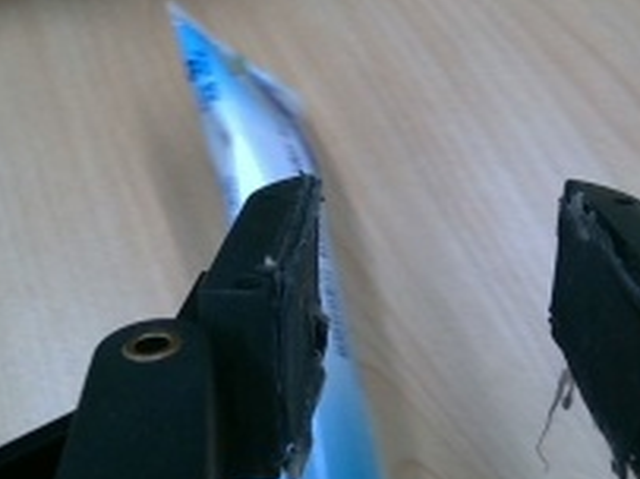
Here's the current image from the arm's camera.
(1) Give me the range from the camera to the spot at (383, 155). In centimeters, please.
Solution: about 22.0 centimeters
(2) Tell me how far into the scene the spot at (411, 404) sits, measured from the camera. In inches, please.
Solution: about 7.2 inches
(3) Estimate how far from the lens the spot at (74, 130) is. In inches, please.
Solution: about 9.3 inches
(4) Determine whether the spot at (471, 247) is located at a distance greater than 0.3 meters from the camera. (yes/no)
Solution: no
